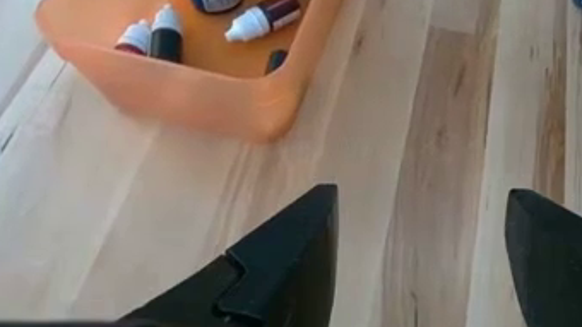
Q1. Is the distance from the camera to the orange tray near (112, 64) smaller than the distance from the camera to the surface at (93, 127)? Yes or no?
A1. yes

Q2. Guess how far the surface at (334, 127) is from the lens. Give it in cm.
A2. 31.2

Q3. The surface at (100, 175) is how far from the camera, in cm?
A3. 31.1

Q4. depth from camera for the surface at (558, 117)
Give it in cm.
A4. 30.0

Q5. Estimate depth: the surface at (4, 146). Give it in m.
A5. 0.325

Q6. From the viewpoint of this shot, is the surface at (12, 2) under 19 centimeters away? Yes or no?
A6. no

